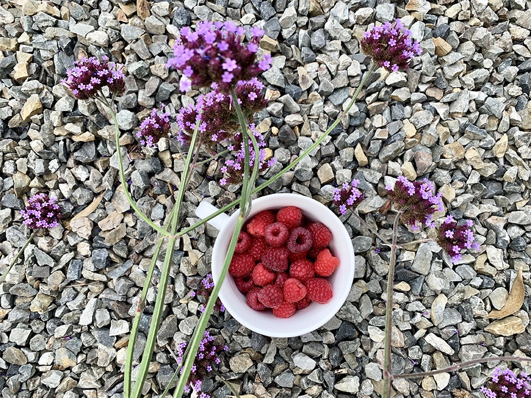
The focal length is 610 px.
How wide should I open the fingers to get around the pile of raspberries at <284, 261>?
Approximately 72mm

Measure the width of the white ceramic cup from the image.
Approximately 94mm

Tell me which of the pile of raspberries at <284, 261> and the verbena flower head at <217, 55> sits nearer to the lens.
The verbena flower head

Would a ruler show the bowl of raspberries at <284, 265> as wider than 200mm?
No

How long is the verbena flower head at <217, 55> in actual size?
Approximately 50mm

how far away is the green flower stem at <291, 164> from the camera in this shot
Approximately 371mm

